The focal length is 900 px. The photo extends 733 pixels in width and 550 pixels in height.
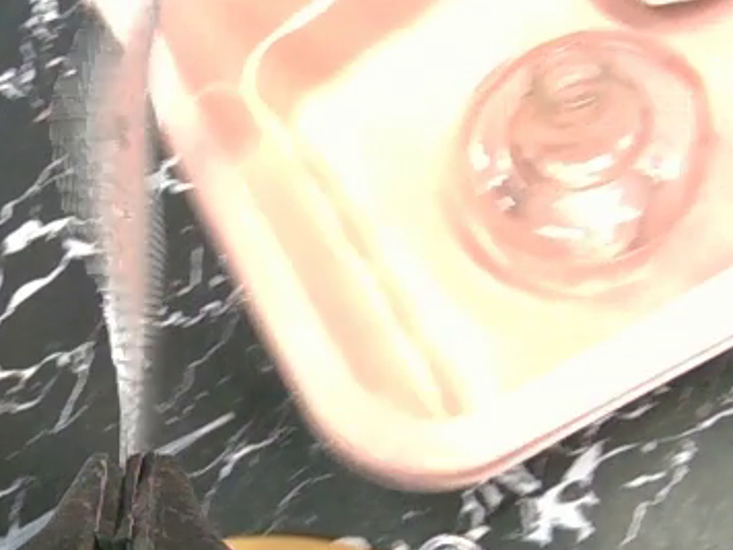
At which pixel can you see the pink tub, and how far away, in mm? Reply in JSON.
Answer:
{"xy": [270, 328], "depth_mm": 212}

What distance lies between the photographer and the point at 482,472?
19.3cm

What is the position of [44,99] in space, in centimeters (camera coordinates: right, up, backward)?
(-16.0, 8.8, -43.4)

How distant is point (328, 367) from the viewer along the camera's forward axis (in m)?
0.20

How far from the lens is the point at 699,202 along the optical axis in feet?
1.09

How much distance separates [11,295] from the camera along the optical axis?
405mm

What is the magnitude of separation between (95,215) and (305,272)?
203 mm

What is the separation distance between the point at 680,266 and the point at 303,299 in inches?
6.62

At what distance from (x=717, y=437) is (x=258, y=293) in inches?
7.10

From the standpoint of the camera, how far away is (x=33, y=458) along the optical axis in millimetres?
377

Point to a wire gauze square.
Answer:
(124, 217)

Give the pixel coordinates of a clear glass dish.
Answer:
(581,132)

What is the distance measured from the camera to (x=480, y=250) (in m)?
0.35

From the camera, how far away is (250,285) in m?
0.22

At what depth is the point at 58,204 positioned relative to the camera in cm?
41.3

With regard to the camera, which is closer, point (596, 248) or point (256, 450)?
point (596, 248)

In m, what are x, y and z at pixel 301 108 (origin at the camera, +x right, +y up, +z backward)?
(-0.028, 0.068, -0.379)

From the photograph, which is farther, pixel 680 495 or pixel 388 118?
pixel 388 118

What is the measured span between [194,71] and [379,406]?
16.2 centimetres
